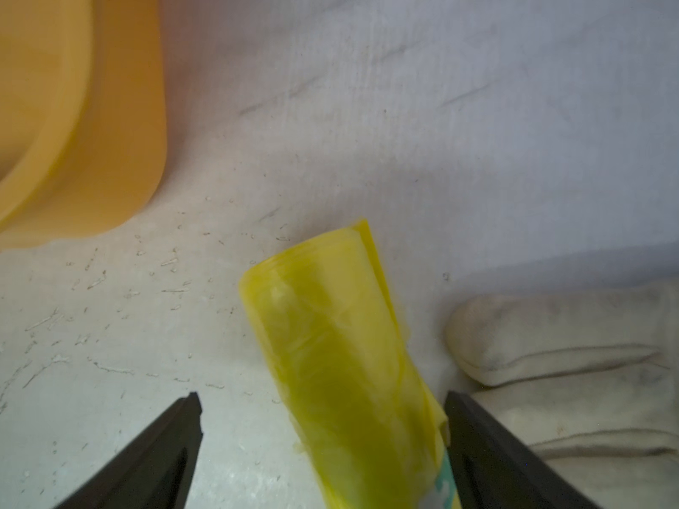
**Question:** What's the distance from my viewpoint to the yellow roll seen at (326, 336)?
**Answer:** 0.094 meters, roughly.

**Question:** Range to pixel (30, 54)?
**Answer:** Close to 0.135 meters.

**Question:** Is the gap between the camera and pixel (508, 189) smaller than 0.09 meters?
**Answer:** No

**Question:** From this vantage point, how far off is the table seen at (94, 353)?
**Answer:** 0.134 meters, roughly.

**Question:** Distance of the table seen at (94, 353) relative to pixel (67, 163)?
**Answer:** Approximately 0.103 meters.

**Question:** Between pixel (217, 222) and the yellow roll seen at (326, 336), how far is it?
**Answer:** They're about 0.085 meters apart.

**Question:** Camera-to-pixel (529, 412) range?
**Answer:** It's about 0.131 meters away.

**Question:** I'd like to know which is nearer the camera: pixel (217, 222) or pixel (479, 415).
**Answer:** That's pixel (479, 415).

